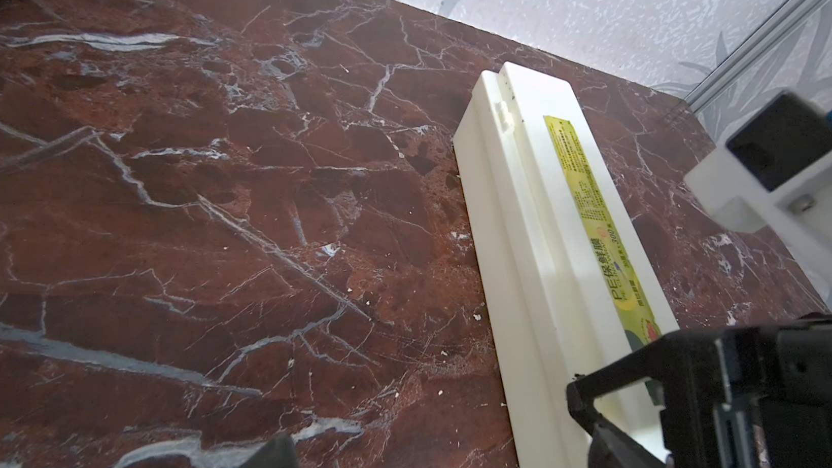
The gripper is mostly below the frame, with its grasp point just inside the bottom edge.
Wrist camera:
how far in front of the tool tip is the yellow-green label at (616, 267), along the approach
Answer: 13.6 cm
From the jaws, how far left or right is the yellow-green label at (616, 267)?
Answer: Right by 11.6 cm
